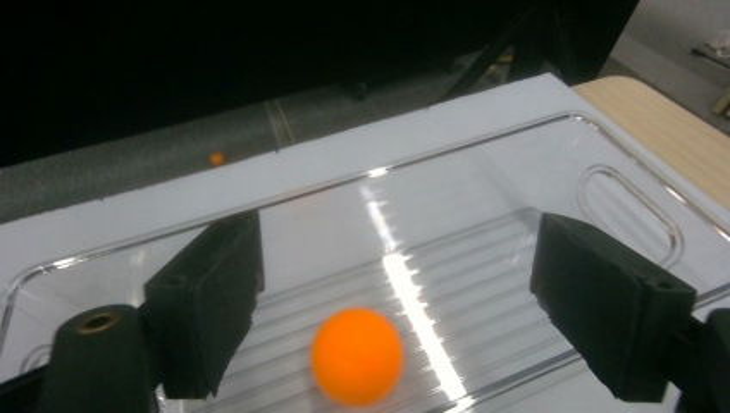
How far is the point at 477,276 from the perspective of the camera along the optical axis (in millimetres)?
209

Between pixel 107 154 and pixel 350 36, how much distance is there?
88.2 centimetres

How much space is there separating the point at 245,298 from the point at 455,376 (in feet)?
0.426

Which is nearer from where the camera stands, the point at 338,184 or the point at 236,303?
the point at 236,303

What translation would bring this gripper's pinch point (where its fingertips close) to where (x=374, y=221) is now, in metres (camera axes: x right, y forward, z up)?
(-0.004, 0.079, -0.001)

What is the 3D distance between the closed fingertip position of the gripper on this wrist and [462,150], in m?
0.079

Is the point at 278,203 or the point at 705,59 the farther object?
the point at 705,59

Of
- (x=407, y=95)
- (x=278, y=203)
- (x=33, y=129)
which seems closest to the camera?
(x=278, y=203)

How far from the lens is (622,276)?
7.0cm

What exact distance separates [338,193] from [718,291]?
0.459ft

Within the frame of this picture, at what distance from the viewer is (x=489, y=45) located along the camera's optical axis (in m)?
1.259

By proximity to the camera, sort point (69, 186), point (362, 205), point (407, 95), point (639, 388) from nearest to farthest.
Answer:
point (639, 388)
point (362, 205)
point (69, 186)
point (407, 95)

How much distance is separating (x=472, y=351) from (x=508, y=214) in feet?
0.300

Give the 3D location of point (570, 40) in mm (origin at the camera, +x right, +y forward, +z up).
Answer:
(641, 1153, 515)

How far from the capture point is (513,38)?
1236 mm

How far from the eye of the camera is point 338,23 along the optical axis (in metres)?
1.054

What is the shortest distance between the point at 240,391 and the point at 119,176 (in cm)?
123.4

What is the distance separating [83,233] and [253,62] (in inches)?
37.35

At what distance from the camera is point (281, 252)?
0.601ft

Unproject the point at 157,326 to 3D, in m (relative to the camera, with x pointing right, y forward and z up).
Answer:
(-0.036, 0.064, -0.021)

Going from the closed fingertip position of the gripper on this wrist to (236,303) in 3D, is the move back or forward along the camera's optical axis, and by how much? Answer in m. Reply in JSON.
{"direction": "back", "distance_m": 0.033}

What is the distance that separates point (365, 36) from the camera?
1128 mm

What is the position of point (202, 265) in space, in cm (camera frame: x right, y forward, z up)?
(-3.0, 6.9, -1.1)

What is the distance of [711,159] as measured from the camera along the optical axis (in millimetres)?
289

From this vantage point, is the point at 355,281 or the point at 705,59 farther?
the point at 705,59

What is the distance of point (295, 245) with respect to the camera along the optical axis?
18.2cm

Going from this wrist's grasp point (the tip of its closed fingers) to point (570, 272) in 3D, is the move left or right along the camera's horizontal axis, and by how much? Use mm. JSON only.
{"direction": "right", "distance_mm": 38}
